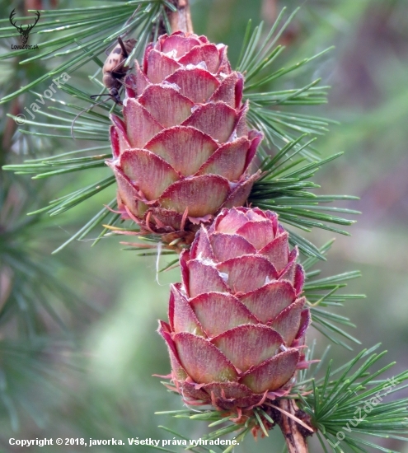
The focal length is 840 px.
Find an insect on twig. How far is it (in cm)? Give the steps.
Pixel: (112, 74)
Edges: (74, 138), (132, 38)
Size in the image = sqrt((132 - 74)^2 + (138 - 38)^2) = 116 px
Real size ≈ 1.7 cm
Depth = focal length * real size / size in the image = 840 * 1.7 / 116 = 12.3 cm
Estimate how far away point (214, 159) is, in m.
0.118
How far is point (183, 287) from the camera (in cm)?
11.5
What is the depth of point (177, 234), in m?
0.122
